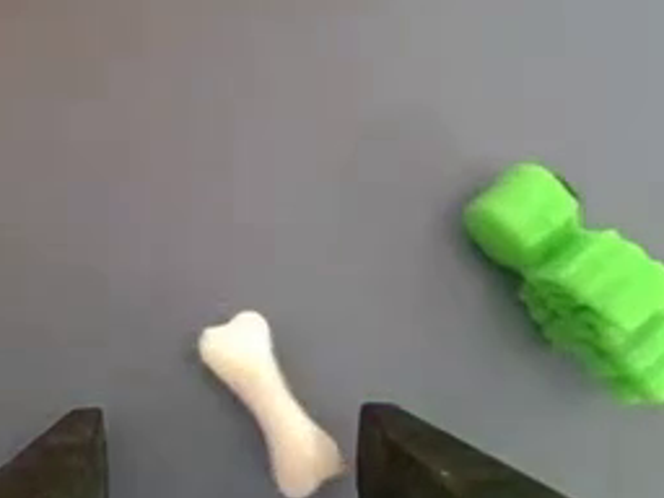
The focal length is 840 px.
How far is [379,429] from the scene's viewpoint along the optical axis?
3.87 inches

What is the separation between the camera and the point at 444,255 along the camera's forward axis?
0.122m

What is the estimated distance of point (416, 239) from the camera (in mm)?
121

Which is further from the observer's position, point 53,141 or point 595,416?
point 595,416

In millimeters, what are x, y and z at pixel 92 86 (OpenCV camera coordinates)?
(-31, -21, 107)

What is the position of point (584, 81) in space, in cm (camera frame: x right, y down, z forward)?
(3.4, -2.3, 13.1)

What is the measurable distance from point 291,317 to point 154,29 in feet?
0.138

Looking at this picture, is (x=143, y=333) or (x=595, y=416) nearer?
(x=143, y=333)

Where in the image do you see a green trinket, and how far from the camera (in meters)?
(587, 281), 0.113 meters

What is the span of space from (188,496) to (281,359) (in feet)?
0.072

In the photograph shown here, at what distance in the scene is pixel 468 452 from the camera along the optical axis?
92mm

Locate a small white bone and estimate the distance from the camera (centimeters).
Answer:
(268, 405), 10.9 centimeters

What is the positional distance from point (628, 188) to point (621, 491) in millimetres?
43

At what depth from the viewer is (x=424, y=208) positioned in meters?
0.121

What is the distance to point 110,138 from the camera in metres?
0.108

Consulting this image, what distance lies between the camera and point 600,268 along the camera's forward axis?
0.372 ft

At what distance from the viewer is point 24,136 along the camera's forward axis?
104mm

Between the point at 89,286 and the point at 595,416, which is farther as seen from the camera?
the point at 595,416

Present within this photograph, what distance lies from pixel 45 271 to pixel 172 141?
2.4 cm
